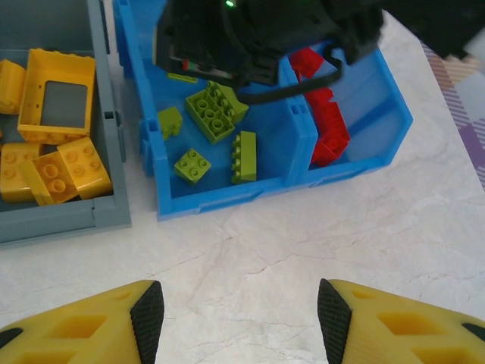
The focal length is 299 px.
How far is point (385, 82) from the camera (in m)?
0.36
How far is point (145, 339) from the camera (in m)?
0.08
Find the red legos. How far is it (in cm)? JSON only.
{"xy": [329, 129], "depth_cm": 41.4}
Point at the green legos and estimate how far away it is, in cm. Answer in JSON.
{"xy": [216, 113], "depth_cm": 37.3}
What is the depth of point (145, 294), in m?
0.08
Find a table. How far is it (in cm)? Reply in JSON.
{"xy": [303, 242], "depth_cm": 38.2}
